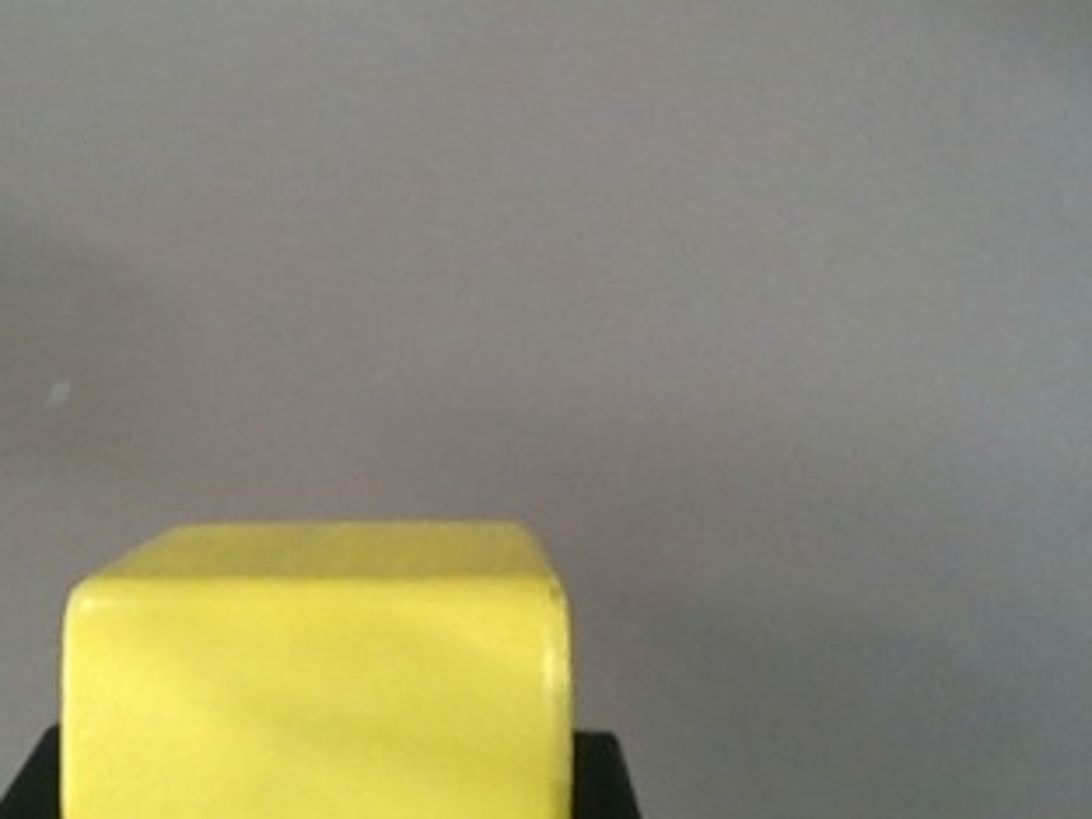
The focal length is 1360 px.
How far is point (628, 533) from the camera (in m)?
0.336
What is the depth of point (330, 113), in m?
0.322
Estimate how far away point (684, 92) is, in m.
0.316
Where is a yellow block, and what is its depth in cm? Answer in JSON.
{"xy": [316, 712], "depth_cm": 13.3}
